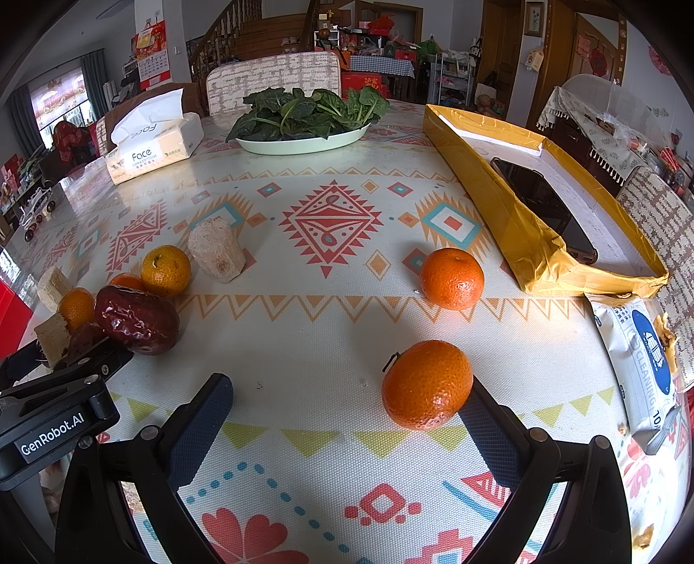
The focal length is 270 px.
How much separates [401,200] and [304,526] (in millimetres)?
225

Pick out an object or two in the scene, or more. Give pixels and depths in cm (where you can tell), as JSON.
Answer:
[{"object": "tissue pack", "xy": [152, 143], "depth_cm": 24.4}, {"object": "dark phone", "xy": [545, 208], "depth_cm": 19.1}, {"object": "short stem", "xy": [389, 361]}, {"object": "yellow box", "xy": [512, 217], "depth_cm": 14.5}]

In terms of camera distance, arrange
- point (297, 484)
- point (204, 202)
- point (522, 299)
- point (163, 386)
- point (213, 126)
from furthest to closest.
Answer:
point (213, 126) > point (204, 202) > point (522, 299) > point (163, 386) > point (297, 484)

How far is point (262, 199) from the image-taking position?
0.683 feet

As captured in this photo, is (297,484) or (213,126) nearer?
(297,484)

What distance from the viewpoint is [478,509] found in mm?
78

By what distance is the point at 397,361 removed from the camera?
0.097m

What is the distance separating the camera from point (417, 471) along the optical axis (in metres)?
0.093

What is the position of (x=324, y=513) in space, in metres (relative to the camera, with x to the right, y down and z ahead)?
(-0.007, 0.087, 0.083)

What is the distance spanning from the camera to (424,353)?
0.092m

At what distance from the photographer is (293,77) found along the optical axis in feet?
1.895

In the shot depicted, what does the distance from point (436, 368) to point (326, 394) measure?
5.3 centimetres

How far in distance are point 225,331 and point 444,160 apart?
28.3 cm

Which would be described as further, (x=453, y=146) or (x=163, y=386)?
(x=453, y=146)

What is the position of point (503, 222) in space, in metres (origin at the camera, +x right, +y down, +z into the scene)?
(0.113, -0.054, 0.158)

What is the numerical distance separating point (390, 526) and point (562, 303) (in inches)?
6.93

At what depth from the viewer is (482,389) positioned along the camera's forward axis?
0.291 feet

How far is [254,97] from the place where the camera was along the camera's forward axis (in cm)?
29.9
